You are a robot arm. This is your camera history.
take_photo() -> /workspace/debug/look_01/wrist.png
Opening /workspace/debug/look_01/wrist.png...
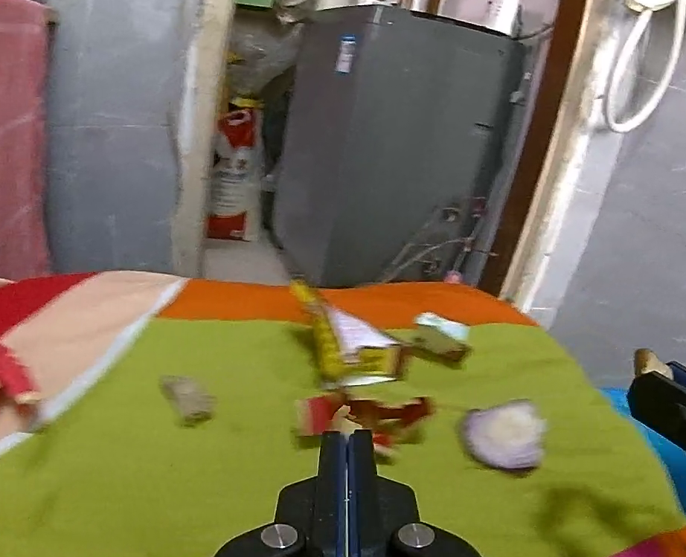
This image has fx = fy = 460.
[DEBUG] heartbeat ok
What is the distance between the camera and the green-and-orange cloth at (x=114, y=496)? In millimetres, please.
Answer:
160 millimeters
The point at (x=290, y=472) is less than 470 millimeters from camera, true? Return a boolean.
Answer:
True
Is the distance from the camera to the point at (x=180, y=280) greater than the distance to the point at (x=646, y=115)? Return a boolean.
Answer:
False
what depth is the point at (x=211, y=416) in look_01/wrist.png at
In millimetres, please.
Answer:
227 millimeters
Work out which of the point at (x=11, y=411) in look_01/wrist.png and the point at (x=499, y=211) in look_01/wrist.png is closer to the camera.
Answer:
The point at (x=11, y=411) in look_01/wrist.png
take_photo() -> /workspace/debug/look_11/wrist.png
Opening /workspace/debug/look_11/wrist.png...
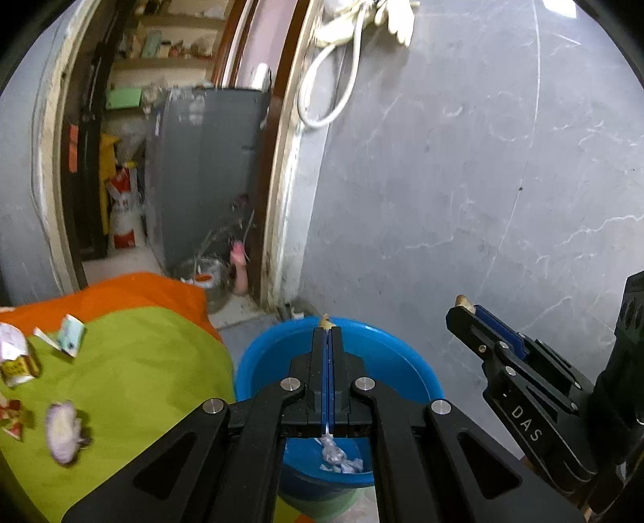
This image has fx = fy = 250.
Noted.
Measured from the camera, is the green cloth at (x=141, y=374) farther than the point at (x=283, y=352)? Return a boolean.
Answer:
False
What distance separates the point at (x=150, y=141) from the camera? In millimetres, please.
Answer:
827 millimeters
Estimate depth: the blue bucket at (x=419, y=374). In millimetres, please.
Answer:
321 millimeters
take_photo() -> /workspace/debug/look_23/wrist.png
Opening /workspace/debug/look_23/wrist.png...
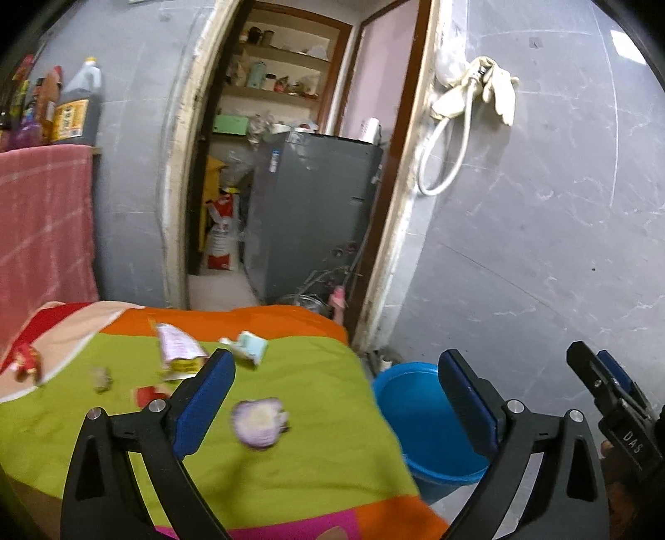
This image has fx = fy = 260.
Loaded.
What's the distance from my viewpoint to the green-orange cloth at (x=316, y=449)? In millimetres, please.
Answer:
171 millimeters
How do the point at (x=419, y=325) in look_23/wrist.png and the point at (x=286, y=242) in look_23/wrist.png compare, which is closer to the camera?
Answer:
The point at (x=419, y=325) in look_23/wrist.png
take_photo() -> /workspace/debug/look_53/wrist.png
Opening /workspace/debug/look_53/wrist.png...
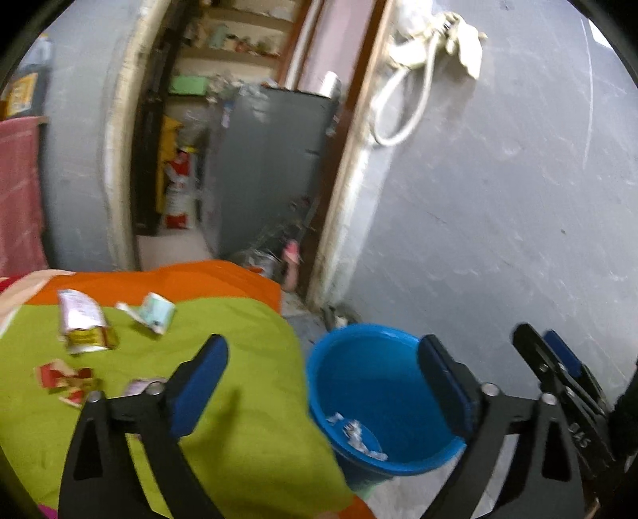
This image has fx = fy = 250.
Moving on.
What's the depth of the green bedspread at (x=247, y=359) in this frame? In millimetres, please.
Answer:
180 millimeters
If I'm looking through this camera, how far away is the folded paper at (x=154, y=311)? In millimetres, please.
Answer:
191 millimeters
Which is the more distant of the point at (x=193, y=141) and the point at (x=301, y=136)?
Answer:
The point at (x=193, y=141)
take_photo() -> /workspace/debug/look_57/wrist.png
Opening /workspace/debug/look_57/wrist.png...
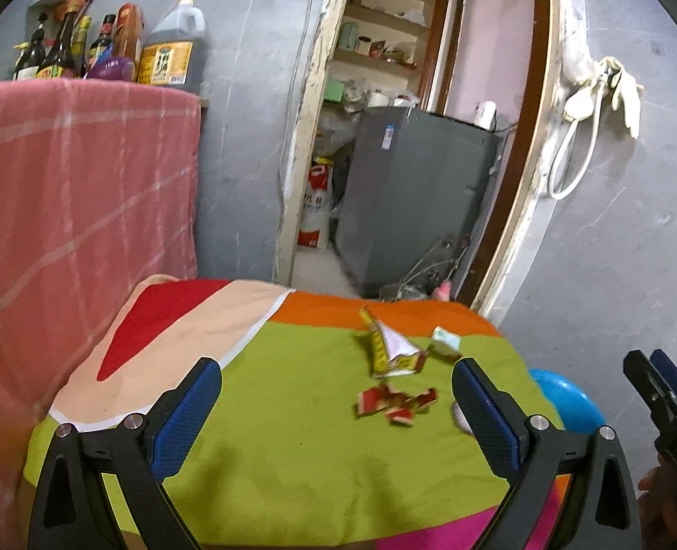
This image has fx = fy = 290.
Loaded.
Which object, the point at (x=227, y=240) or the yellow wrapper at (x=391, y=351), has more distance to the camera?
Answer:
The point at (x=227, y=240)
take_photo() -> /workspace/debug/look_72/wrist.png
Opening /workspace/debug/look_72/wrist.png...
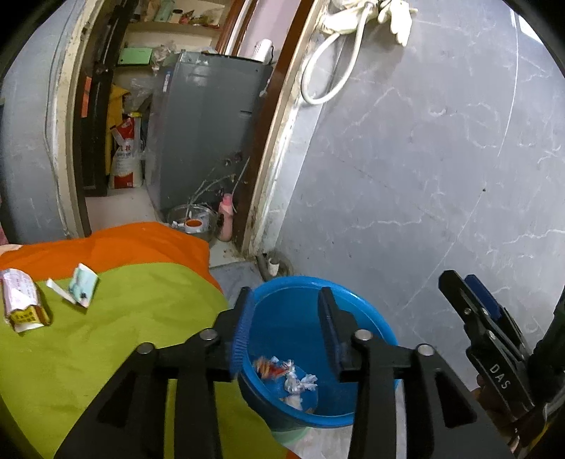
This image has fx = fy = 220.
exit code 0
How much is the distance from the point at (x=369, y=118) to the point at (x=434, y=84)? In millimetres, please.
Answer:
241 millimeters
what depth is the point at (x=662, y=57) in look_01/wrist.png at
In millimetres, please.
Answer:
685 millimeters
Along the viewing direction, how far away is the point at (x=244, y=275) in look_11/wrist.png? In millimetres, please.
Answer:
994 millimeters
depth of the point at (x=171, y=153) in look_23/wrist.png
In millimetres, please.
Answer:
473 millimeters
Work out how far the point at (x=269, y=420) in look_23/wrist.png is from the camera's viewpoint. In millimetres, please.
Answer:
182 millimeters
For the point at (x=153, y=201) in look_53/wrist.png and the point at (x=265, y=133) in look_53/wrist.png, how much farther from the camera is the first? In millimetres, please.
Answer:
255 millimeters
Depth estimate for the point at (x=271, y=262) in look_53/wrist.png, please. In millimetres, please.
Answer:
1023 millimeters
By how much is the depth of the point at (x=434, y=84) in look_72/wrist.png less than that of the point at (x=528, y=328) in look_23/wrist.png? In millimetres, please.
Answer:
165 millimeters
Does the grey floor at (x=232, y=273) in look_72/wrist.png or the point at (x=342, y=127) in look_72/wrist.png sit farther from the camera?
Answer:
The grey floor at (x=232, y=273) in look_72/wrist.png
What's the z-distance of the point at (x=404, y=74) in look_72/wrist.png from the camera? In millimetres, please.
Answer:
414 millimeters
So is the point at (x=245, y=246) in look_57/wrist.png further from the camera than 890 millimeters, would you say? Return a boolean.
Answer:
False
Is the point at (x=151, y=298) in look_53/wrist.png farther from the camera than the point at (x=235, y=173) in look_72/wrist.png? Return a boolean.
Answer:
False
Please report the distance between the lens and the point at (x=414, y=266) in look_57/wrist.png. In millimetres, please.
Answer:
1218 millimeters
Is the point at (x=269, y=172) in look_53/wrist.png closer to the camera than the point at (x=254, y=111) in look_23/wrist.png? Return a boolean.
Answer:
True
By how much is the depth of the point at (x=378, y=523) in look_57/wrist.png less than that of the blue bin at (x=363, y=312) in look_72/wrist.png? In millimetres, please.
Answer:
237 millimeters
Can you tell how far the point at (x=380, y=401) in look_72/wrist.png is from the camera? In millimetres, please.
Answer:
46 millimeters
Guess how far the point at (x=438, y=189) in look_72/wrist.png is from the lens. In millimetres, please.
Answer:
435 millimeters
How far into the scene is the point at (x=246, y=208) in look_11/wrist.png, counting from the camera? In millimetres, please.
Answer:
1015 millimeters
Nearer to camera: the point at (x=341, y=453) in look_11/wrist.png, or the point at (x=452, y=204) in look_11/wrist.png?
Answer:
The point at (x=341, y=453) in look_11/wrist.png
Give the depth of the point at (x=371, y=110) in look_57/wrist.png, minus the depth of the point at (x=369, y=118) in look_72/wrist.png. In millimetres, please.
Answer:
625 millimeters
